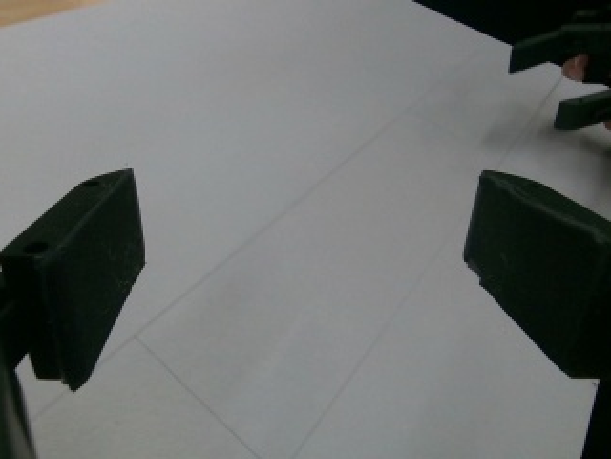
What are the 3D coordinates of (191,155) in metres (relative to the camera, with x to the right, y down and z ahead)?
(-0.080, -0.051, 0.285)

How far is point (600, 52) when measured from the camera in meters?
0.346

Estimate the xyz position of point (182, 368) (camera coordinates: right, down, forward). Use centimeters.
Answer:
(-5.8, 6.5, 19.2)

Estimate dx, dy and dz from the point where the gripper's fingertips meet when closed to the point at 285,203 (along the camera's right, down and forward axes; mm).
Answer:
(-11, -13, 168)

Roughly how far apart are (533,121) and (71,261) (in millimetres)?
458

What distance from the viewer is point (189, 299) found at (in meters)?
0.216

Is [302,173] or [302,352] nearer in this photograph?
[302,352]

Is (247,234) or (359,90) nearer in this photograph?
(247,234)

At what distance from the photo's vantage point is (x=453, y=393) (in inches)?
8.55

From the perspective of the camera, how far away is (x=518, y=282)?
0.088 metres

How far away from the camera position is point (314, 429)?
0.621 ft

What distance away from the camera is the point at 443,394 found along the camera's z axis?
21.5 centimetres

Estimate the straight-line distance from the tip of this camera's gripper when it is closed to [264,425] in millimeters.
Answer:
122

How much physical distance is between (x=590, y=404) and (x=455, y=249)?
0.110 metres

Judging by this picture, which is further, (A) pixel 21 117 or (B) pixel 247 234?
(A) pixel 21 117

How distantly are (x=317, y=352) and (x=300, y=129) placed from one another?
0.186 metres

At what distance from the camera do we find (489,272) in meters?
0.097

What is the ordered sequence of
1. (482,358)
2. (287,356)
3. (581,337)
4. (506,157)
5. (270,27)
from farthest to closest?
(270,27) > (506,157) > (482,358) > (287,356) > (581,337)

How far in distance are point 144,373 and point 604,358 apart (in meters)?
0.174

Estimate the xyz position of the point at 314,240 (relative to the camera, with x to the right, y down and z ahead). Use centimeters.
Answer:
(0.5, 0.7, 26.2)

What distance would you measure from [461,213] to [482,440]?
158 mm

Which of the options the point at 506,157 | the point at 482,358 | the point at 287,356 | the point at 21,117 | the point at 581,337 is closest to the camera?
the point at 581,337

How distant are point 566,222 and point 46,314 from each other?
0.301 feet

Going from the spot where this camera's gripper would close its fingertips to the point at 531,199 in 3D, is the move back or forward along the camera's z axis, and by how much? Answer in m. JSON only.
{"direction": "back", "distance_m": 0.023}

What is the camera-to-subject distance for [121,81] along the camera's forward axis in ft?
1.058

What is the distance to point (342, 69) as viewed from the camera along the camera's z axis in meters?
0.409

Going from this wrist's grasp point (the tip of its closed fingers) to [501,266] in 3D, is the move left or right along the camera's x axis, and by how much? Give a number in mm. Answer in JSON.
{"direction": "right", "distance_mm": 45}
